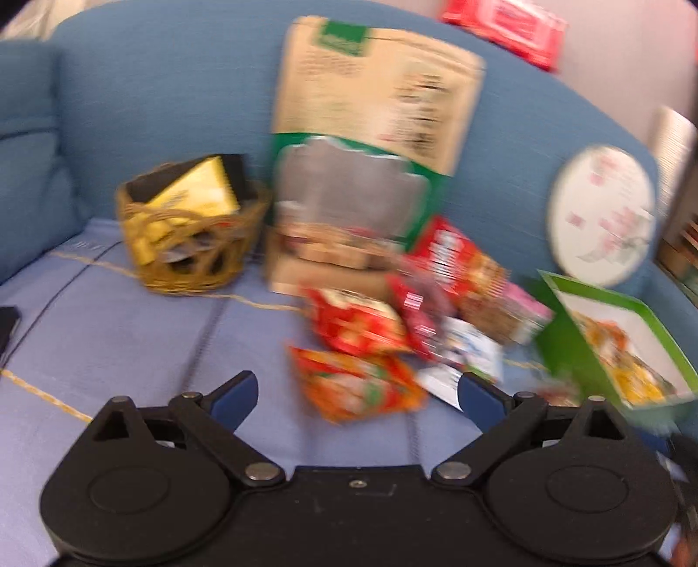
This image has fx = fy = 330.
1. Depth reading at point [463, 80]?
0.263m
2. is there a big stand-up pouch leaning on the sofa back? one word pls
Yes
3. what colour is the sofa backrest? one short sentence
The sofa backrest is blue.
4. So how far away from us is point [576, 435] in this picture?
0.061m
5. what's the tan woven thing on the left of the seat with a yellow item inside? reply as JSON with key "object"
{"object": "basket"}
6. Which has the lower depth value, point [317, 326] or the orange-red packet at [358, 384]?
The orange-red packet at [358, 384]
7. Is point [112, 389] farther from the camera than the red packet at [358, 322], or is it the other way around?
The red packet at [358, 322]
